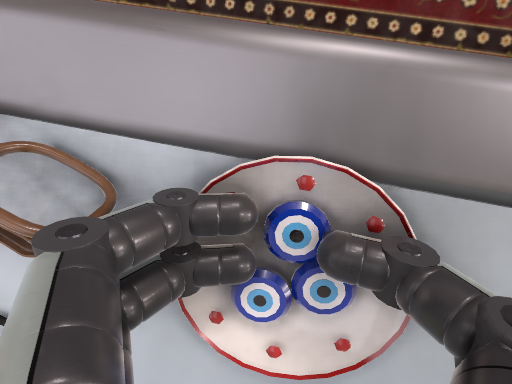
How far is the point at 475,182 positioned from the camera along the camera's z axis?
110mm

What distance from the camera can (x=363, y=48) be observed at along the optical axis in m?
0.106

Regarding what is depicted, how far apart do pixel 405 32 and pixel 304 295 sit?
0.603 metres

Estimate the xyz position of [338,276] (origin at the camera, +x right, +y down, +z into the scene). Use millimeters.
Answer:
(29, 30, 99)

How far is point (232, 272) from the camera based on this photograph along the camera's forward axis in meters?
0.108

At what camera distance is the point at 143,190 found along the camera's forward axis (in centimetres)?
13.2

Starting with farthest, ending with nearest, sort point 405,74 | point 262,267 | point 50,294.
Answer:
point 262,267 > point 405,74 > point 50,294

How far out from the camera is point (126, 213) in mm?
85

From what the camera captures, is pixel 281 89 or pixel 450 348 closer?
pixel 450 348

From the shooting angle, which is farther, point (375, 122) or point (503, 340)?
point (375, 122)

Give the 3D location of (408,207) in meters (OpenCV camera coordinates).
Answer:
(0.063, 0.006, 0.117)

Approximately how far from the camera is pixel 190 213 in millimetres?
97

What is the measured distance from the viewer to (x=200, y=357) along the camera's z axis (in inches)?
6.04

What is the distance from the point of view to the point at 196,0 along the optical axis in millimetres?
574

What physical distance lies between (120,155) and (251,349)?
0.109m

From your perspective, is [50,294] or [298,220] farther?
[298,220]

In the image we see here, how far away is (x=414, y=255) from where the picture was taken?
92mm

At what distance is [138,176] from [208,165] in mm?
34

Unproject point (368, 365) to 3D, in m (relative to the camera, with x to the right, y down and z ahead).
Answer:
(0.056, 0.086, 0.140)

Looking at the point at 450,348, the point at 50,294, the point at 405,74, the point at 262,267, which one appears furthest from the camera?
the point at 262,267

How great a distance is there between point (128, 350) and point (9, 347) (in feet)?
0.123

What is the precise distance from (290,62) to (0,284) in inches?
7.67

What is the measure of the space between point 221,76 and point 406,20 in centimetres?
58.4
